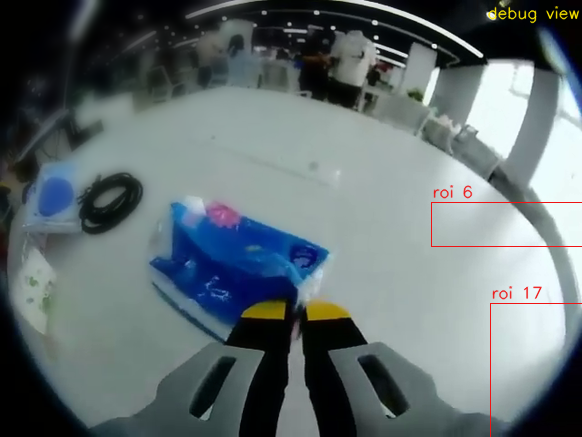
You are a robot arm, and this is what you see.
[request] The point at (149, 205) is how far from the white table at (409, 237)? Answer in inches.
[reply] 13.0
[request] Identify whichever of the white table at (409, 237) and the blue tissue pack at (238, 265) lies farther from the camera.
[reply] white table
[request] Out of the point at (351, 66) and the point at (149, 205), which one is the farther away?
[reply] point at (351, 66)
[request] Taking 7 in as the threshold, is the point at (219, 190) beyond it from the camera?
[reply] Yes
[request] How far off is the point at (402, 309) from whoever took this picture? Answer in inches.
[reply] 5.7
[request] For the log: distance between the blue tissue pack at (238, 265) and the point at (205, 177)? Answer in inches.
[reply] 6.9
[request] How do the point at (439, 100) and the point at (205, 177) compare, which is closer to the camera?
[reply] point at (205, 177)
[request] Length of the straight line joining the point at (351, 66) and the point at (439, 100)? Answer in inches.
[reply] 142.2
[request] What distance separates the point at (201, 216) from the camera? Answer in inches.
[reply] 5.7
